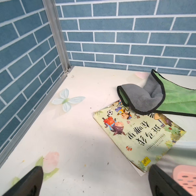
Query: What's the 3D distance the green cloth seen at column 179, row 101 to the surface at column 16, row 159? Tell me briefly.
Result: approx 47.3 cm
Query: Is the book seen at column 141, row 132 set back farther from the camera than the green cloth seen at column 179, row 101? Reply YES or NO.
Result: NO
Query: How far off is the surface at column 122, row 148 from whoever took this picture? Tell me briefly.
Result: Maybe 25.4 cm.
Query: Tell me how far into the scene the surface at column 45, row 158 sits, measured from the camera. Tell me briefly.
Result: 25.3 cm.
